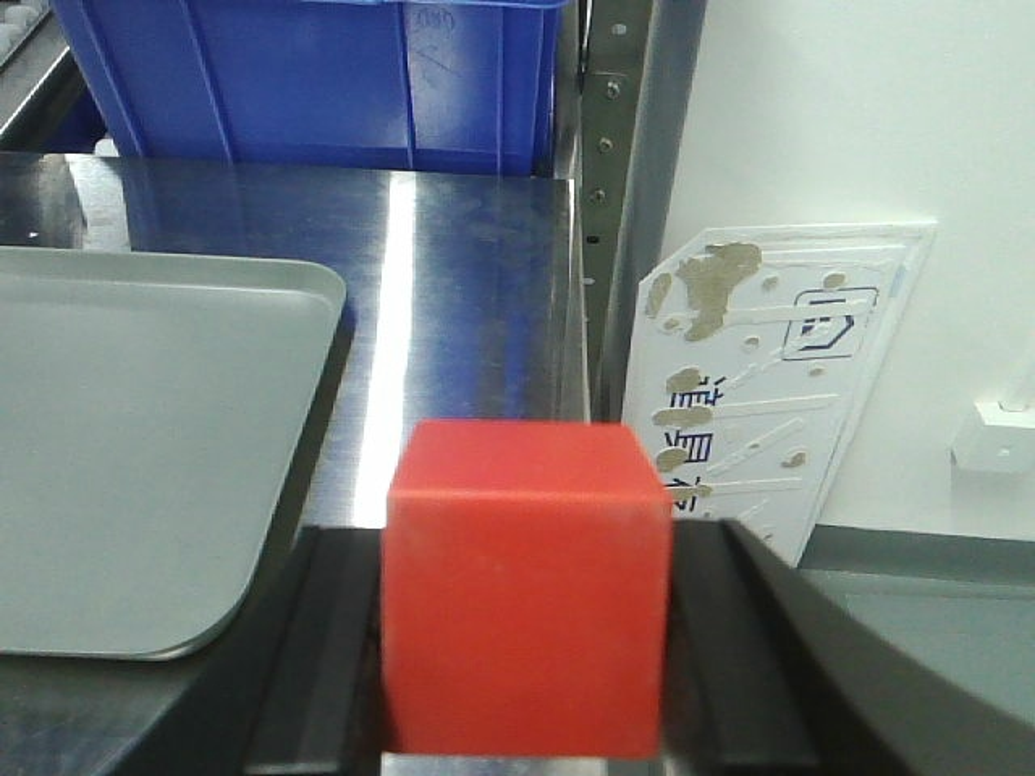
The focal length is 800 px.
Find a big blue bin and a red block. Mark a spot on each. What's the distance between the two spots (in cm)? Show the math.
Big blue bin: pixel (390, 84), depth ~ 53.5 cm
Red block: pixel (529, 529), depth ~ 8.8 cm
Difference across the image ~ 22.0 cm
Depth difference = 53.5 - 8.8 = 44.7 cm
Distance = sqrt(difference across the image**2 + depth difference**2) = sqrt(22.0**2 + 44.7**2) = 49.8 cm
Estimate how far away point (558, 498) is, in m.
0.088
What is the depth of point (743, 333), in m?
0.904
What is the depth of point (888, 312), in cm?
91.2
